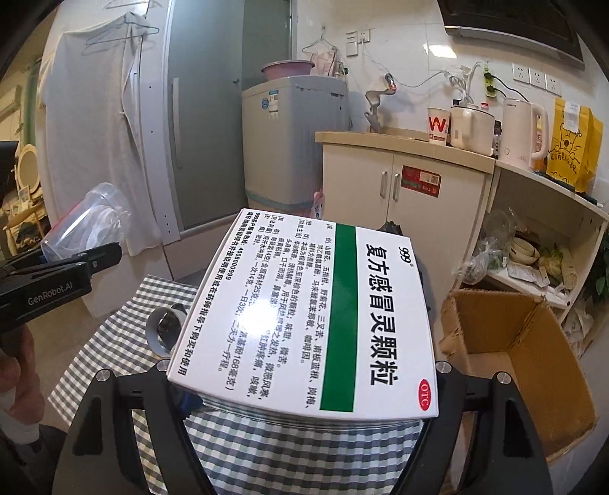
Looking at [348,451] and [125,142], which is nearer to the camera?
[348,451]

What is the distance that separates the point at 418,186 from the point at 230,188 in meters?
1.08

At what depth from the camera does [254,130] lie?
109.6cm

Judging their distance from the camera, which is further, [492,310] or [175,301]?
[175,301]

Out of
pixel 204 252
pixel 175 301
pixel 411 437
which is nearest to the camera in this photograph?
pixel 411 437

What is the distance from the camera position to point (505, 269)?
1.969ft

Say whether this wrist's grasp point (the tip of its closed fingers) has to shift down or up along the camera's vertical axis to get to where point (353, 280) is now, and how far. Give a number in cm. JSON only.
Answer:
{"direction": "up", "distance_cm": 2.9}

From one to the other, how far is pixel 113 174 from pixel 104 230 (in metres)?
1.05

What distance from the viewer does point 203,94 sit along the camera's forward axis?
0.99 m

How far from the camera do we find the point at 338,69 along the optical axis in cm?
109.4

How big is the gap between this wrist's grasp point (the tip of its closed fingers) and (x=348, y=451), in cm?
20.4

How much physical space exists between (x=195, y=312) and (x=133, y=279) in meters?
1.40

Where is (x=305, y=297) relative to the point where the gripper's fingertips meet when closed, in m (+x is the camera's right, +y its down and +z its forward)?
(-0.001, -0.024, -0.061)

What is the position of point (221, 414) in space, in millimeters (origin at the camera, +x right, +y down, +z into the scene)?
(-105, 200, 236)

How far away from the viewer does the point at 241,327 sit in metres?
0.06

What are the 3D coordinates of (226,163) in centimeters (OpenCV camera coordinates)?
(-46.2, -54.8, 127.1)

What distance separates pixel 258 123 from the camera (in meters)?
1.04

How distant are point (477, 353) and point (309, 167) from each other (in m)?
1.00

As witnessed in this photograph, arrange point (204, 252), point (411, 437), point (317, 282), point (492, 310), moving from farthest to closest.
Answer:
point (204, 252) → point (492, 310) → point (411, 437) → point (317, 282)

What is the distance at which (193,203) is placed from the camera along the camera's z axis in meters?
1.24

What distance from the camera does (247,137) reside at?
1.18 meters

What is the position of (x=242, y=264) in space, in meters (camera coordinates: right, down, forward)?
(-0.020, 0.003, 0.074)

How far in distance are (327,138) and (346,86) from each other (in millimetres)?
443

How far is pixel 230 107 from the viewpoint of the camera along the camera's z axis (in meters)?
1.13

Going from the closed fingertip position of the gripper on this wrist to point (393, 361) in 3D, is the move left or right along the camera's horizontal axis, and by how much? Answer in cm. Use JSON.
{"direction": "right", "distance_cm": 2.4}

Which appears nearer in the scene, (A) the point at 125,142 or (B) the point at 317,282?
(B) the point at 317,282

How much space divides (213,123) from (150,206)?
0.57 m
